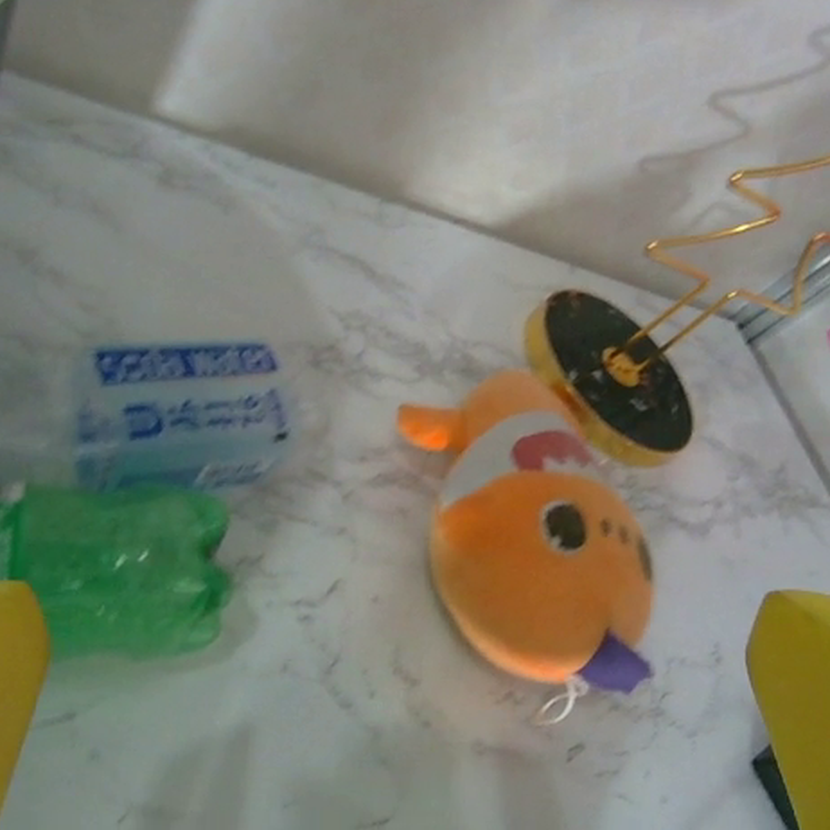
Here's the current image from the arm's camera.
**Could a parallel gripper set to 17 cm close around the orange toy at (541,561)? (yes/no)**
yes

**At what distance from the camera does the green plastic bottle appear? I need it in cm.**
around 22.7 cm

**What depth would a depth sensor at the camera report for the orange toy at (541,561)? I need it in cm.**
around 29.0 cm

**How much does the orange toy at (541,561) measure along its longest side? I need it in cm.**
around 16.4 cm

